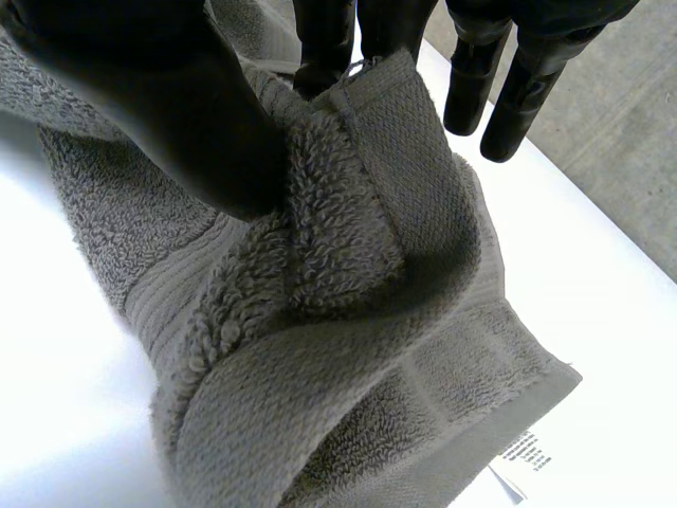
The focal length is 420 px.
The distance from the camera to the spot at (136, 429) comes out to 25.3 centimetres.
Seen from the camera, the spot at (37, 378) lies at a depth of 24.7 centimetres.
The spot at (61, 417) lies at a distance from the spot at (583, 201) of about 62.5 centimetres.
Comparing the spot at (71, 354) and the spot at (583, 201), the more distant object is the spot at (583, 201).
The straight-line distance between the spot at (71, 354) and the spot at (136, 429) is 6.5 centimetres.
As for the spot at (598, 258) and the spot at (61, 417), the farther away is the spot at (598, 258).
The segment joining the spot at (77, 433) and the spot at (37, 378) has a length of 4.4 centimetres.
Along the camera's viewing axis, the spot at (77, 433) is 23.4 centimetres out.
